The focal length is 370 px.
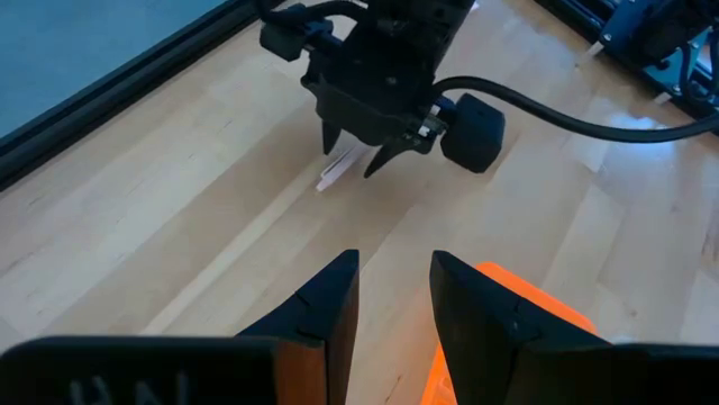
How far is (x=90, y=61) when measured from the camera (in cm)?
30.0

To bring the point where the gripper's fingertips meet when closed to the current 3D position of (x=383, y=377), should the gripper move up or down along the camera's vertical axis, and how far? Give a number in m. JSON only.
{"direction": "down", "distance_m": 0.111}

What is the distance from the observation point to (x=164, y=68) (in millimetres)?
311

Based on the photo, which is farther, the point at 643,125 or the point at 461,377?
the point at 643,125

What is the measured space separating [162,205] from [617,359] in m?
0.307

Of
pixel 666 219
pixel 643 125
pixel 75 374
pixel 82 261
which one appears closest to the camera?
pixel 75 374

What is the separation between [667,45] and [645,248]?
0.853ft

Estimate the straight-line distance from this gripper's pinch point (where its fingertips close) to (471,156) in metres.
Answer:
0.159

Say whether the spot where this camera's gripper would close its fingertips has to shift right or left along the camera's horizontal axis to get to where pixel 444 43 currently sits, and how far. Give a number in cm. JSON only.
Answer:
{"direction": "right", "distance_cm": 4.0}

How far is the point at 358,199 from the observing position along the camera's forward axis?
325mm

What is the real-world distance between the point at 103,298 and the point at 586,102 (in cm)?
52.8

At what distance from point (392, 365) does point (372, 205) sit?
0.132m

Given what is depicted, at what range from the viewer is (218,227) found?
288 mm

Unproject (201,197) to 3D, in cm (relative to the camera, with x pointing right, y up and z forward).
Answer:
(-13.0, 0.7, 29.3)

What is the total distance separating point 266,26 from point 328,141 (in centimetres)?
9.7

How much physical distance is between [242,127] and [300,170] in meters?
0.065

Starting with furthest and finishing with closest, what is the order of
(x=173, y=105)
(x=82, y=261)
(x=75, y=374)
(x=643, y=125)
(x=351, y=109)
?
(x=643, y=125) → (x=173, y=105) → (x=82, y=261) → (x=351, y=109) → (x=75, y=374)

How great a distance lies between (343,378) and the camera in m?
0.081

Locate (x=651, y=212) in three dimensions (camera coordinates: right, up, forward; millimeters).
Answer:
(320, -6, 400)

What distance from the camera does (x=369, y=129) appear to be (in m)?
0.222

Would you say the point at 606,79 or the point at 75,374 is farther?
the point at 606,79

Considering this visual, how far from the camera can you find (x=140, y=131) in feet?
0.987

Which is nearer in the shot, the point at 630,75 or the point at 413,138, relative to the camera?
the point at 413,138

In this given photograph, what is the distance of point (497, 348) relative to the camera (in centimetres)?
6.4

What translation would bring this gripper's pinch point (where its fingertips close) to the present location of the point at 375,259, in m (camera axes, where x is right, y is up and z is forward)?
(0.001, -0.026, 0.199)

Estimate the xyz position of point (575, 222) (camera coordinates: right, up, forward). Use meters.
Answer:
(0.219, -0.016, 0.371)

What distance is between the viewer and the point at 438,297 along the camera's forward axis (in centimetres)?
9.4
